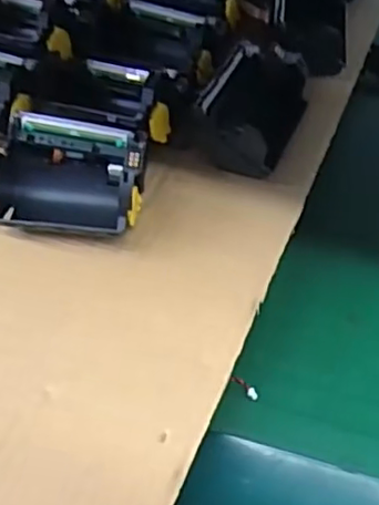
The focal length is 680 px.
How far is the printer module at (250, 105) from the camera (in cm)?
37.7
